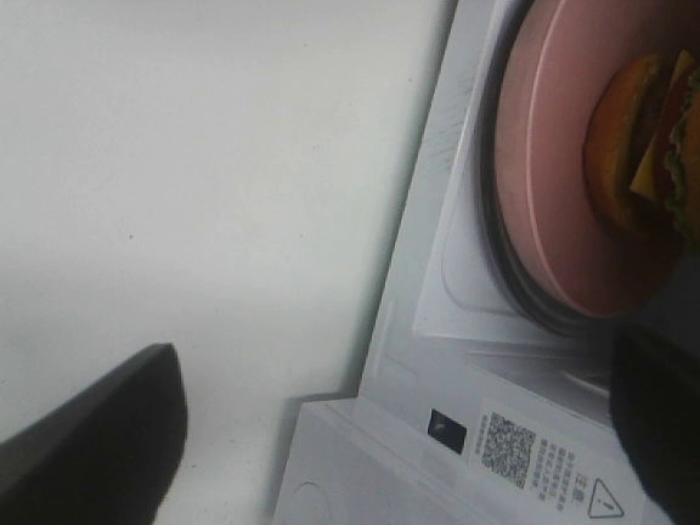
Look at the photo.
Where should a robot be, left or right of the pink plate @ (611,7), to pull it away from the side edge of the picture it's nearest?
Left.
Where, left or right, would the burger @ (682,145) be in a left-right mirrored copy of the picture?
Left.
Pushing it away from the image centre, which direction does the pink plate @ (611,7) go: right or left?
Right.
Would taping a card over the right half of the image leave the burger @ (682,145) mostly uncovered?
No.
